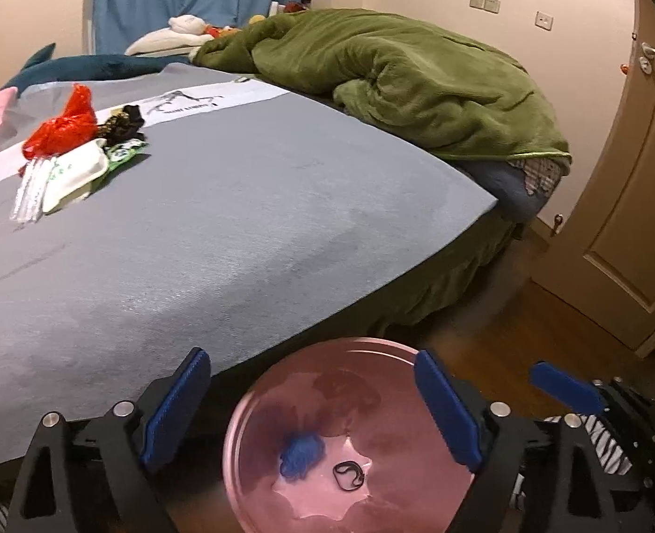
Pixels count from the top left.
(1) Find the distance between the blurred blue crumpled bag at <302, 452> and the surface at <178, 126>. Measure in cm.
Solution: 57.5 cm
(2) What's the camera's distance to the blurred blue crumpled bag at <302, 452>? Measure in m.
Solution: 0.373 m
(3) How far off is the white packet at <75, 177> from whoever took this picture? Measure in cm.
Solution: 22.6 cm
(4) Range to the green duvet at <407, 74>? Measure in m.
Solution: 0.340 m
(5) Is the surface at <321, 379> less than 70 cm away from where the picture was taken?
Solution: yes
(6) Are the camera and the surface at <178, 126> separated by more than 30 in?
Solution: no
